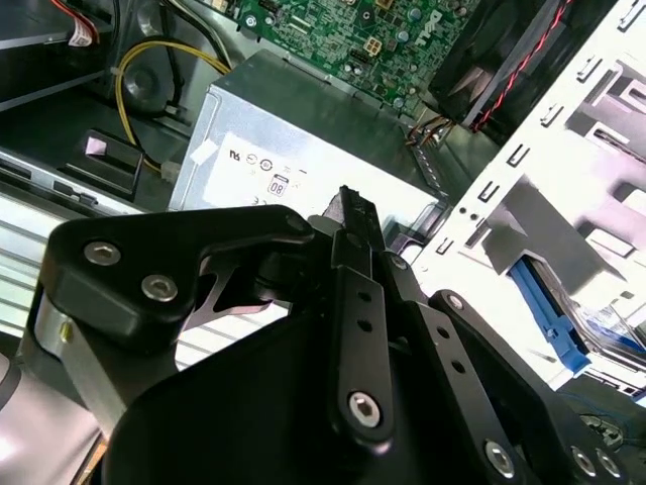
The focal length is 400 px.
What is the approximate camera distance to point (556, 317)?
312mm

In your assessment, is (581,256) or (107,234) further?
(581,256)

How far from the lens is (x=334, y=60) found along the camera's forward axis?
0.31 metres

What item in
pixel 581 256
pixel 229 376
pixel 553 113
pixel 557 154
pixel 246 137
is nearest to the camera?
pixel 229 376

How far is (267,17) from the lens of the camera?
0.30 m

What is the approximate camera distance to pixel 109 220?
0.274 ft

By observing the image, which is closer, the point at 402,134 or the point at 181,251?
the point at 181,251

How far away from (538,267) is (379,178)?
228 mm

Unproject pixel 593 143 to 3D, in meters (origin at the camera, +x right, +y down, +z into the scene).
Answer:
(0.241, -0.085, 0.351)

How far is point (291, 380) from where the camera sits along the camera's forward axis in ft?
0.24

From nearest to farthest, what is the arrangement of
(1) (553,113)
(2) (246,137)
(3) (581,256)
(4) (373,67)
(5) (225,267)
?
1. (5) (225,267)
2. (1) (553,113)
3. (2) (246,137)
4. (3) (581,256)
5. (4) (373,67)

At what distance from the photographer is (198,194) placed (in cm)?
22.3

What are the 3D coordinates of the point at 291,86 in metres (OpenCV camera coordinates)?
(-0.020, -0.102, 0.264)

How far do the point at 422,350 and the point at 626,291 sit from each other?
18.93 inches

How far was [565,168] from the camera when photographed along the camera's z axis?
36.4 centimetres

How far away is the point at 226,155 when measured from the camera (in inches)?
8.29

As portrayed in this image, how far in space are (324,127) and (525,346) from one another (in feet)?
1.38

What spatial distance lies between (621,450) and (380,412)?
8.592 ft

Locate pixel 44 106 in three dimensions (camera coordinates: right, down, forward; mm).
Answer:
(-198, -95, 282)

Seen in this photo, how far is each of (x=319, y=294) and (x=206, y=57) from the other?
0.26 meters

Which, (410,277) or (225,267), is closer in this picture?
(225,267)

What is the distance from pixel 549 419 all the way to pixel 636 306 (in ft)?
1.61

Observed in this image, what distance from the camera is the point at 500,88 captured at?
18.5cm
